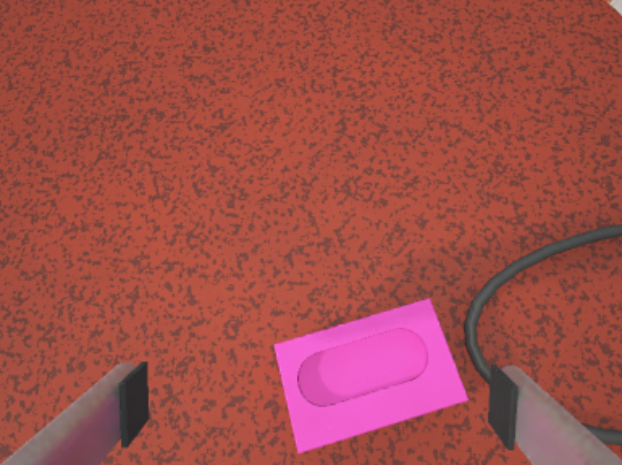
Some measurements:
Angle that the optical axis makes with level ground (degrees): 70
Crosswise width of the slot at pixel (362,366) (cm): 2.1
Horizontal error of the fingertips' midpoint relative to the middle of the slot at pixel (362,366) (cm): 1.7
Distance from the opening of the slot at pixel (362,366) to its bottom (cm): 0.5
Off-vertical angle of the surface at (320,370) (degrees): 90
